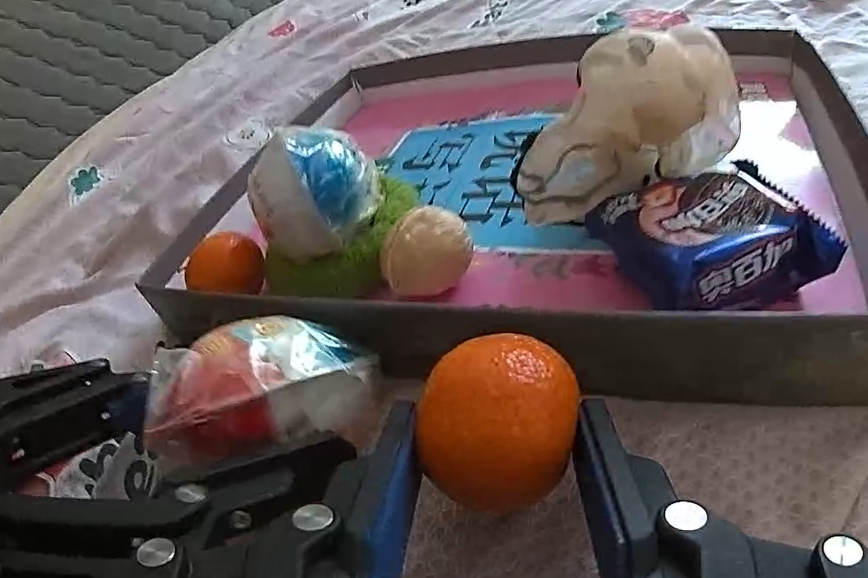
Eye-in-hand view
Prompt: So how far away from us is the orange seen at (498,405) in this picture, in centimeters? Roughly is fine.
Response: Roughly 10 centimeters.

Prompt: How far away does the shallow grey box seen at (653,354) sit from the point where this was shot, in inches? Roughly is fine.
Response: 5 inches or so.

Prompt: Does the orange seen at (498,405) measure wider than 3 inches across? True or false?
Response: False.

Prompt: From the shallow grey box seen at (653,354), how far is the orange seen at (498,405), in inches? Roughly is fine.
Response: About 2 inches.

